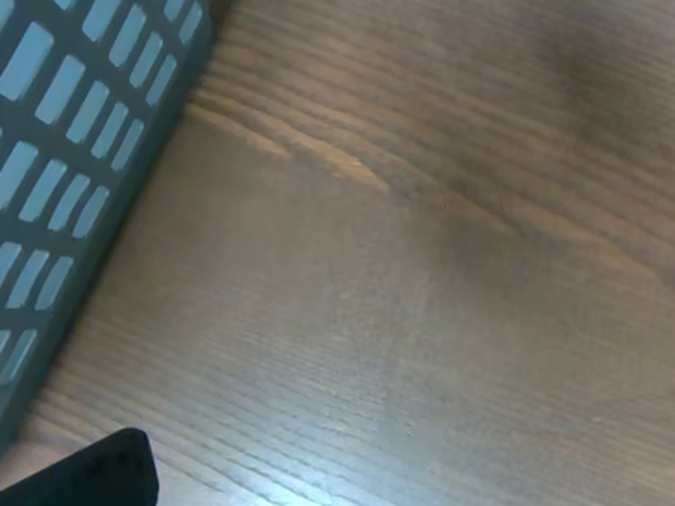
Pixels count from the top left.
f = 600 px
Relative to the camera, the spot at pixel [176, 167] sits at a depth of 36.4 cm.
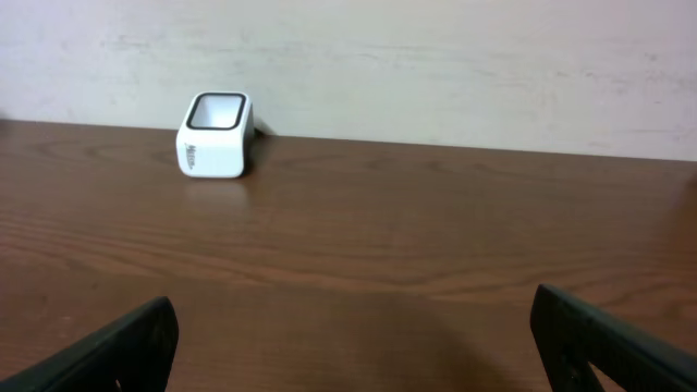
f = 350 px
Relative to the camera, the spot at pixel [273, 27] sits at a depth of 53.4 cm.
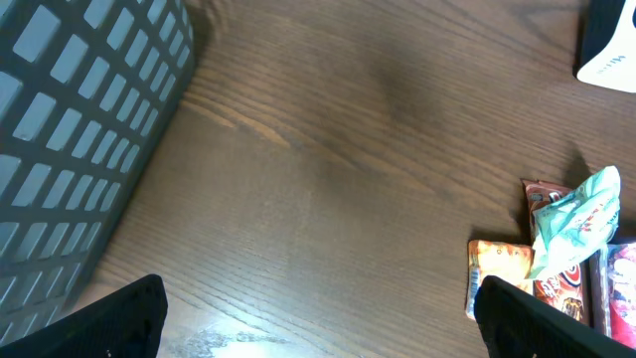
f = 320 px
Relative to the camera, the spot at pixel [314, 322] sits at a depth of 31.5 cm.
